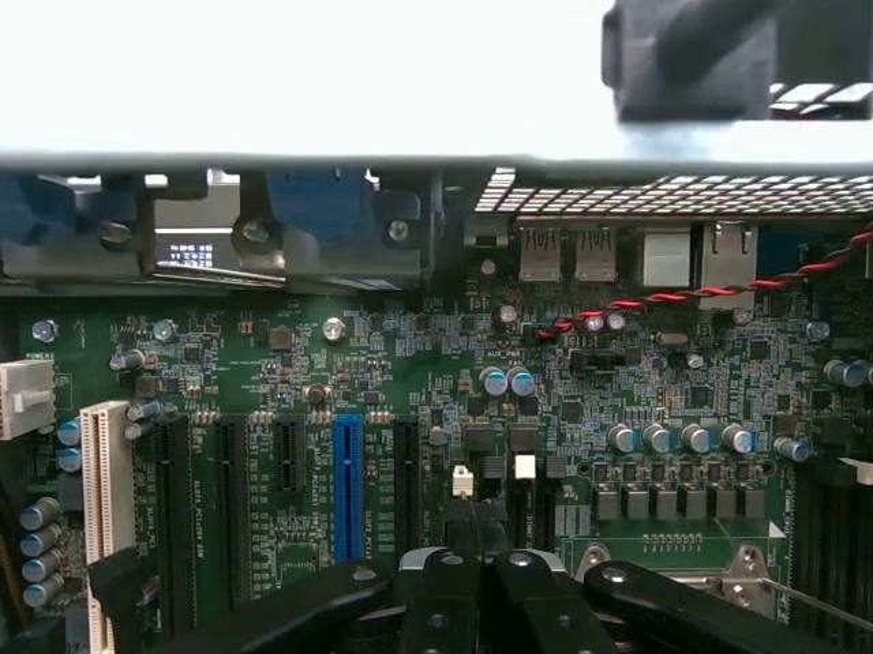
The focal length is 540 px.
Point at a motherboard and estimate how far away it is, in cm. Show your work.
Location: (302, 432)
Edge pixels: (30, 478), (854, 412)
Span in the image = √((854 − 30)² + (478 − 412)²) = 827 px
Real span ≈ 29.7 cm
Depth = focal length × real span ÷ span in the image = 540 × 29.7 ÷ 827 = 19.4 cm
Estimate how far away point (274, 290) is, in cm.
18.4
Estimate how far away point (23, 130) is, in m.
0.036
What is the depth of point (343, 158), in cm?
3.7
